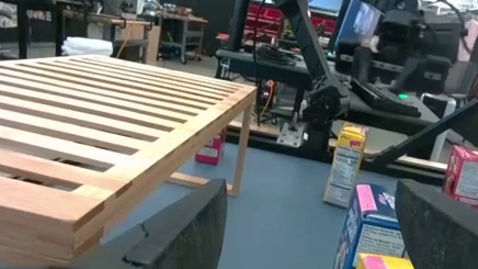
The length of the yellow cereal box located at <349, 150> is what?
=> 13.2 cm
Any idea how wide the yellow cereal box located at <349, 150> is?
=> 4.1 cm
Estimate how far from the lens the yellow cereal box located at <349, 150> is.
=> 55.2 cm
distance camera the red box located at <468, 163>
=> 53.1 cm
